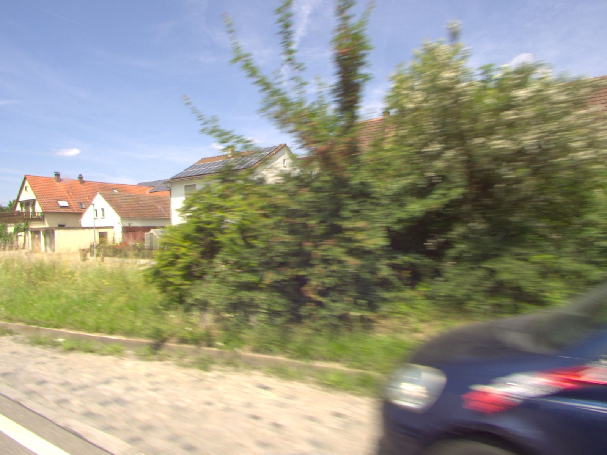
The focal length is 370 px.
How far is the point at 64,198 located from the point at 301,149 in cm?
5520

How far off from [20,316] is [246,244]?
13.2 feet

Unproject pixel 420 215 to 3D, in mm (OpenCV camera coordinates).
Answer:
(1495, -142, 4782)

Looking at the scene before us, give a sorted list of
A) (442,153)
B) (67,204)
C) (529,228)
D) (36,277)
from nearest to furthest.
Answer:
(442,153), (529,228), (36,277), (67,204)

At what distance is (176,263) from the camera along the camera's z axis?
5.61 metres

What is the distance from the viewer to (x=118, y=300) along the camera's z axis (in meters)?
6.50

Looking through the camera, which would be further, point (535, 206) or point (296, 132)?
point (535, 206)

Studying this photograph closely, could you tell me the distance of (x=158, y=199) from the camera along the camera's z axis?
4836 centimetres

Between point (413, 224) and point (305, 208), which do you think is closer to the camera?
point (305, 208)

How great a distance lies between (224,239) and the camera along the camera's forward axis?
475 cm

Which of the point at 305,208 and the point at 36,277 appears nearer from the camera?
the point at 305,208

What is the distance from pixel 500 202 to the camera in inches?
208

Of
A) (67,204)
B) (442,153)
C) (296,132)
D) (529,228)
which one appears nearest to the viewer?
(296,132)

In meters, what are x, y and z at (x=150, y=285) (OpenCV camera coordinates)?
(-2.30, 0.84, 5.53)

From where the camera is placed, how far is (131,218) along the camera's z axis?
42.0 metres

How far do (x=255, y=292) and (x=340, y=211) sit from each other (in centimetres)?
153

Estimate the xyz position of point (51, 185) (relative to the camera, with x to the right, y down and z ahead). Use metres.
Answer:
(-34.27, -5.49, 50.10)

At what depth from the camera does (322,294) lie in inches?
190

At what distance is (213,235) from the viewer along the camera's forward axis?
5.67 m

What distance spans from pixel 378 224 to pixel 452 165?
3.76 feet

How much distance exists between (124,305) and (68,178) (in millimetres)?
56796

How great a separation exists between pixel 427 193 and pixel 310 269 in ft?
9.51

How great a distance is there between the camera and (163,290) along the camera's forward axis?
5716 mm
